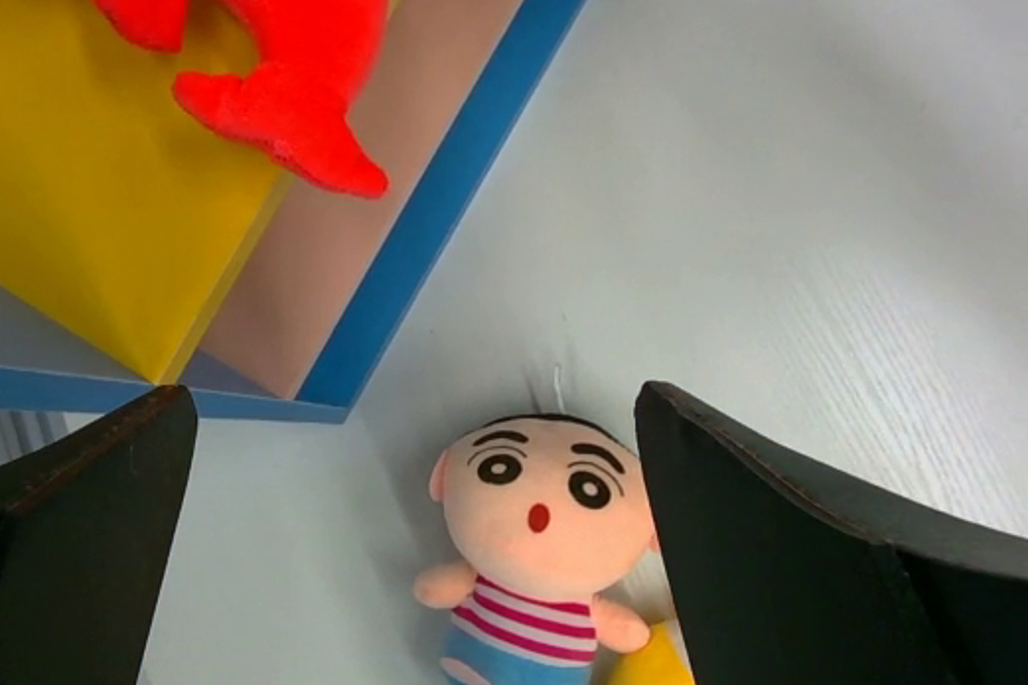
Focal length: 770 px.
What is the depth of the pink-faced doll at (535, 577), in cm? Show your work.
Physical span ~ 10.5 cm
Opposite edges: (426, 570), (615, 583)
Span in the image = sqrt((615 - 426)**2 + (583 - 570)**2) = 189 px
Depth = focal length * physical span / span in the image = 770 * 10.5 / 189 = 42.8 cm
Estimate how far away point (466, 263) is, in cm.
52.3
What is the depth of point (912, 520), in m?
0.081
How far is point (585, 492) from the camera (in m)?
0.400
